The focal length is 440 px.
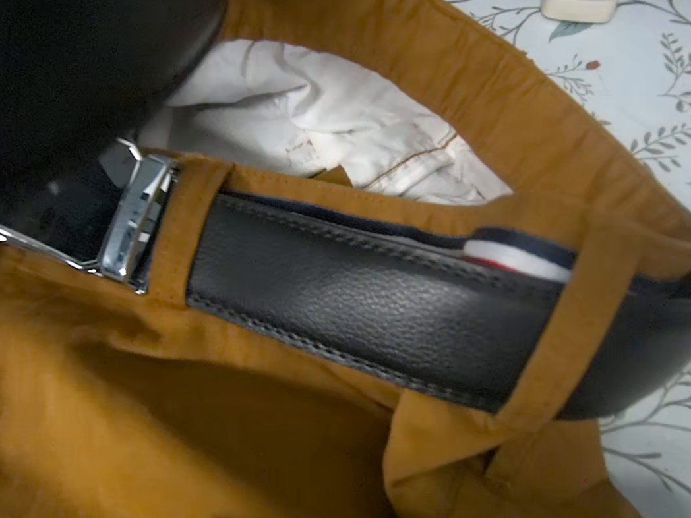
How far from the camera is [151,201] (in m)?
0.124

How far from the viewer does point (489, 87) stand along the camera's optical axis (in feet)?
0.625

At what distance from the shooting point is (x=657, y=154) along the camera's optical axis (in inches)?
8.75

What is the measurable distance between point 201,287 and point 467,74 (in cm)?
13.8

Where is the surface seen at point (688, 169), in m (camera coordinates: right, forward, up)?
(0.166, 0.217, 0.040)

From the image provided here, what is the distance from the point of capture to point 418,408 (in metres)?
0.116

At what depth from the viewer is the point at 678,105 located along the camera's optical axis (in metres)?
0.235

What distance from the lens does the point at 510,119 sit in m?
0.190

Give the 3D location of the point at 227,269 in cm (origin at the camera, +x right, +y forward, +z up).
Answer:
(-3.3, 12.4, -0.3)

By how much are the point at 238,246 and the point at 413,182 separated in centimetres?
9.9

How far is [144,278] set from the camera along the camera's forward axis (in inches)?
4.85

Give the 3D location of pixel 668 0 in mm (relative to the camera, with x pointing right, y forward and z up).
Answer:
(189, 271, 139)

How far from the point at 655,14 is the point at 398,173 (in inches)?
7.72

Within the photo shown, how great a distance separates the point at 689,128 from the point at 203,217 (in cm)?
24.2

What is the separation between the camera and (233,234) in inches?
4.88

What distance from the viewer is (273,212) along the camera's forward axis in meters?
0.125
